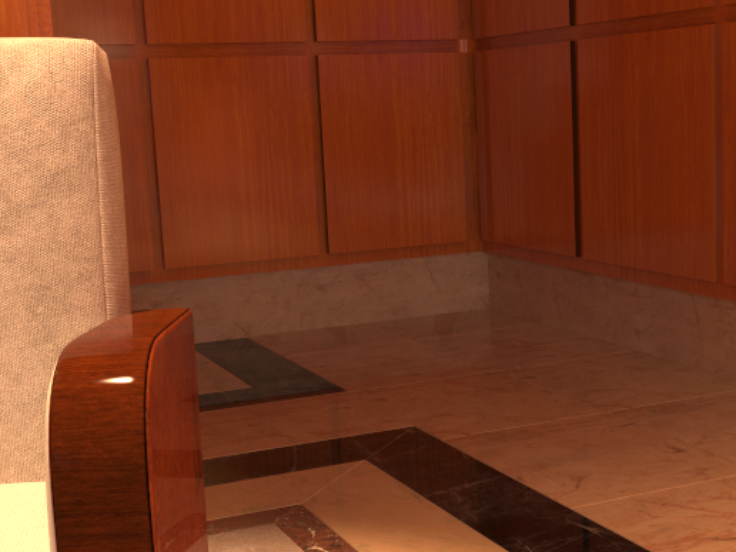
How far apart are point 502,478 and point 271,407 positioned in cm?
102

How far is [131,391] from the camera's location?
1391mm

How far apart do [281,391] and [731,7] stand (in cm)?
174

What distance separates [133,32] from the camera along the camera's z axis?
179 inches

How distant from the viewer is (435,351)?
438cm

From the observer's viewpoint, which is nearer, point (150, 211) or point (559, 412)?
point (559, 412)

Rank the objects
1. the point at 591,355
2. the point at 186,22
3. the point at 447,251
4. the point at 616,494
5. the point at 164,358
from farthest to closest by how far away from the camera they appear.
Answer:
the point at 447,251
the point at 186,22
the point at 591,355
the point at 616,494
the point at 164,358

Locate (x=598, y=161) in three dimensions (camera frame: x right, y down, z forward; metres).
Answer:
(0.78, -0.39, 4.23)

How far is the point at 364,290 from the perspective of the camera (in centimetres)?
502

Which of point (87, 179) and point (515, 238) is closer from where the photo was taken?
point (87, 179)

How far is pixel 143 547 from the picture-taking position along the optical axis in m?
1.37

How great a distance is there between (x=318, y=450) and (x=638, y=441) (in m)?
0.80

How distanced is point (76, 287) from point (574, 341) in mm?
2884

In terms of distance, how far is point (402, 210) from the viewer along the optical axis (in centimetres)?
499

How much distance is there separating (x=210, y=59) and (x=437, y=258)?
1.20 metres

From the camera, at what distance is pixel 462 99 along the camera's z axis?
16.6ft

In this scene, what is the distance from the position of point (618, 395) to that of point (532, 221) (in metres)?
1.25

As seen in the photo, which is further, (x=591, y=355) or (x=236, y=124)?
(x=236, y=124)

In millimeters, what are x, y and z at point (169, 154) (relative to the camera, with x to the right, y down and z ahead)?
(-708, -433, 4633)

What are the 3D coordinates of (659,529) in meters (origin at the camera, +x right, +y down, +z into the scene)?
(0.58, 0.50, 2.45)

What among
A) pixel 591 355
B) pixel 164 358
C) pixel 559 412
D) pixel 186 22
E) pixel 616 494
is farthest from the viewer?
pixel 186 22

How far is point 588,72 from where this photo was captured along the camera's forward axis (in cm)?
424

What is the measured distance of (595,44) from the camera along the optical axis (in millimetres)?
4179
